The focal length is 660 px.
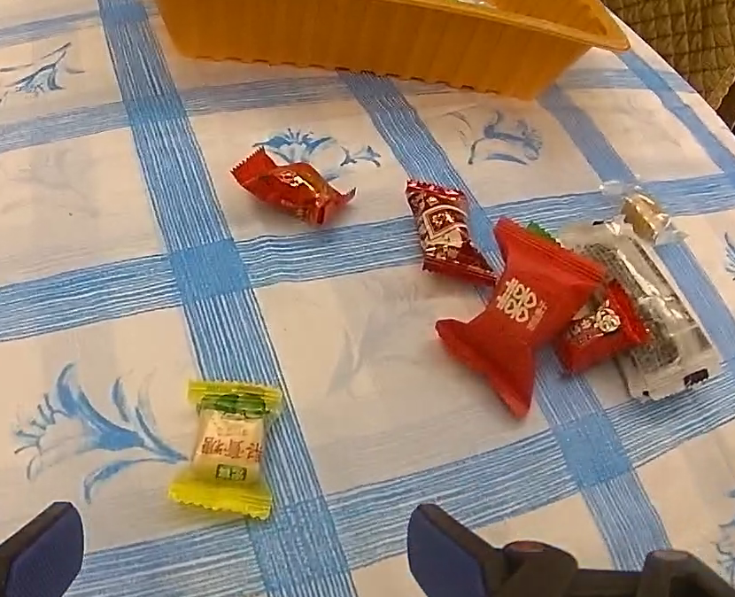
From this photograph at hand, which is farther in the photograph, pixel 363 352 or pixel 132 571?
pixel 363 352

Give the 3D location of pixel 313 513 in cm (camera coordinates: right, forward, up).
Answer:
(-1.7, 20.7, -7.0)

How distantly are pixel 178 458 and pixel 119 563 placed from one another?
41 millimetres

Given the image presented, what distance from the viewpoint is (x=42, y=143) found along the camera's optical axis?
0.947 ft

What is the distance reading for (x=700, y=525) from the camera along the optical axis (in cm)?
23.4

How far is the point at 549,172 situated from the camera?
0.344m

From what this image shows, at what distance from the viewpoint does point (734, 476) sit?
25.2 cm

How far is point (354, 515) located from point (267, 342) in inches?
2.86

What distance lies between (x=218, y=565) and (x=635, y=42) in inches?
19.63

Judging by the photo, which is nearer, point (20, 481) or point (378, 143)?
point (20, 481)

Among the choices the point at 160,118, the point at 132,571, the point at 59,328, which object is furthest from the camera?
the point at 160,118

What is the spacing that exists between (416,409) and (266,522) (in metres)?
0.070

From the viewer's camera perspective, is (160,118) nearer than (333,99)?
Yes

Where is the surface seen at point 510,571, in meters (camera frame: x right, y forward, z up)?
(0.024, 0.096, -0.042)

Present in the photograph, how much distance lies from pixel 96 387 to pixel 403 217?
15.4 centimetres

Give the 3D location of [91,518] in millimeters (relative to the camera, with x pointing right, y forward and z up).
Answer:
(-87, 189, -70)

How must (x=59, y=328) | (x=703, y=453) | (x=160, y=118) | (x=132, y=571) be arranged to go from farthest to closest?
(x=160, y=118), (x=703, y=453), (x=59, y=328), (x=132, y=571)

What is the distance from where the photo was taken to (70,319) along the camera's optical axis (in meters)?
0.232

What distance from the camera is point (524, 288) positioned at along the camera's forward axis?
0.246 meters

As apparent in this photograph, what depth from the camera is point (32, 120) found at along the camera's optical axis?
29.8cm

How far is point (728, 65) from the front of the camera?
78.2cm

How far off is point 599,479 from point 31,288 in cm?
23.5

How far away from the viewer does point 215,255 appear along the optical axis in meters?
0.264
